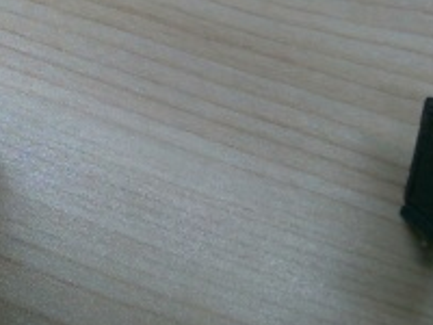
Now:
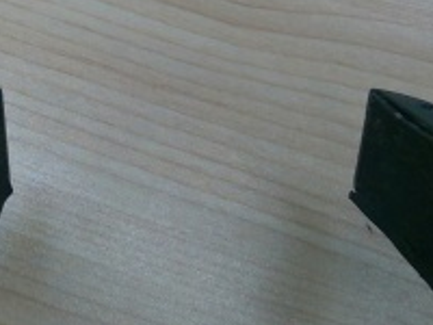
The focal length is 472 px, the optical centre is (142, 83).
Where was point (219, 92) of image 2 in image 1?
[285, 45]
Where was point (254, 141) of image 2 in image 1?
[328, 103]
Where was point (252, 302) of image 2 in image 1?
[332, 292]
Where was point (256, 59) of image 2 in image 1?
[327, 8]
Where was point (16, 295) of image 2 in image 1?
[54, 279]
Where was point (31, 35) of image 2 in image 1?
out of view
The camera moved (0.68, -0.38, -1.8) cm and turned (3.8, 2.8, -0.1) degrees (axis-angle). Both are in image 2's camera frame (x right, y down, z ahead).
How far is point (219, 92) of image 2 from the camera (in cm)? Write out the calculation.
In image 1: (285, 45)
Lens distortion: small
Without the rotation = (285, 45) rotated by (-3.8, -2.8, 0.1) degrees = (260, 77)
Parallax in x = 260 - 219 = 41 px
Pixels from centre = 260 - 142 = 118 px
Depth = (focal length * move right - pixels from centre * move ahead) / parallax = (472 * 0.68 - 118 * (-1.8)) / 41 = (320.96 - (-212.4)) / 41 = 533.36 / 41 = 13.0 cm
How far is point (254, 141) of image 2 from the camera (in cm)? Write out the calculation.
In image 1: (328, 103)
Lens distortion: small
Without the rotation = (328, 103) rotated by (-3.8, -2.8, 0.1) degrees = (303, 134)
Parallax in x = 303 - 254 = 49 px
Pixels from centre = 303 - 142 = 161 px
Depth = (focal length * move right - pixels from centre * move ahead) / parallax = (472 * 0.68 - 161 * (-1.8)) / 49 = (320.96 - (-289.8)) / 49 = 610.76 / 49 = 12.5 cm
